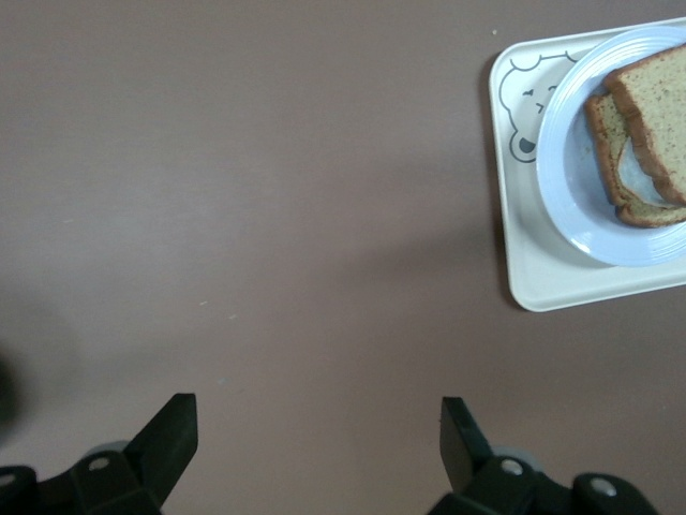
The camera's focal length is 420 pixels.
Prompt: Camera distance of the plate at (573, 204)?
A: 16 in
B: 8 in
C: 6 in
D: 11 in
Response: A

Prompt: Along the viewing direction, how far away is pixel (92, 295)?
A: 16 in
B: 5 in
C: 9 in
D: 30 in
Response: A

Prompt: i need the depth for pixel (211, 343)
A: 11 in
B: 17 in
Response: B

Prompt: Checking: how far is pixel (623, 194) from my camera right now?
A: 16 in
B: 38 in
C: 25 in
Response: A

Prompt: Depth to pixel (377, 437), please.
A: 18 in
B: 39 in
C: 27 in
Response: A

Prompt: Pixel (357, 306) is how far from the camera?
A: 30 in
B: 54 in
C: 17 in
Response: C

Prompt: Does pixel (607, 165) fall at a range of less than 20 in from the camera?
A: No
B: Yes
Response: B

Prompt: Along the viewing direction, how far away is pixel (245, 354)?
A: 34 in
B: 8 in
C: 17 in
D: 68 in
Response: C

